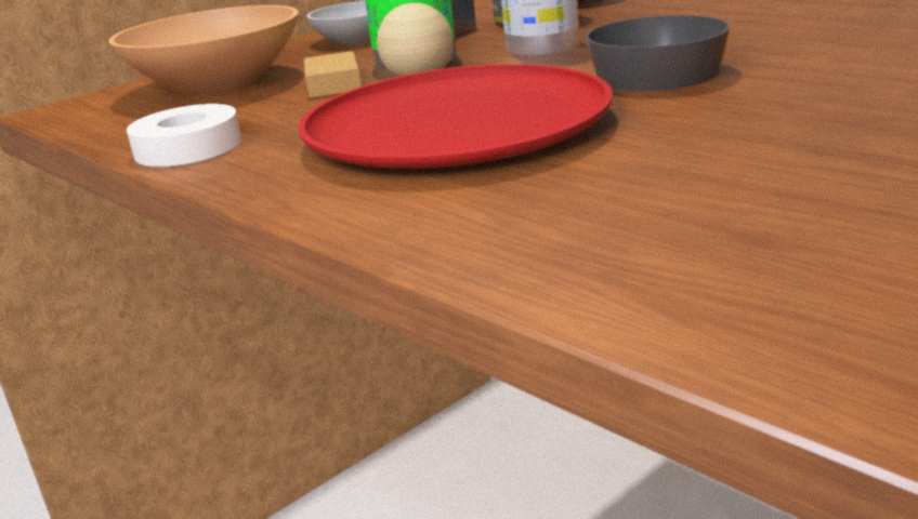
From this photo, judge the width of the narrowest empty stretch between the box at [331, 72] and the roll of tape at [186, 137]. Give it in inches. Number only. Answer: 3
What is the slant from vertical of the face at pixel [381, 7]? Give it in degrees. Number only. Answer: 0
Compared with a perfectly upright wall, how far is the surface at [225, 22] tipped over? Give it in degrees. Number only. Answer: 30
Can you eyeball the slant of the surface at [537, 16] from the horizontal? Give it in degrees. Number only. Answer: 90
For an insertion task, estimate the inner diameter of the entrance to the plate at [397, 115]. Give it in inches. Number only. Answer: 7
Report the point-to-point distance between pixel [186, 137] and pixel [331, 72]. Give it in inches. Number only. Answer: 6
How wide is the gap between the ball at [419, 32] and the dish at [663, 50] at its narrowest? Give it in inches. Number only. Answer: 4
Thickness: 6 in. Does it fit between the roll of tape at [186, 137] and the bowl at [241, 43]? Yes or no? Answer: no
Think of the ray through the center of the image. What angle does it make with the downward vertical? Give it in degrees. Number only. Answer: 65
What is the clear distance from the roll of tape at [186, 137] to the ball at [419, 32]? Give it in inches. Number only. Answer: 5
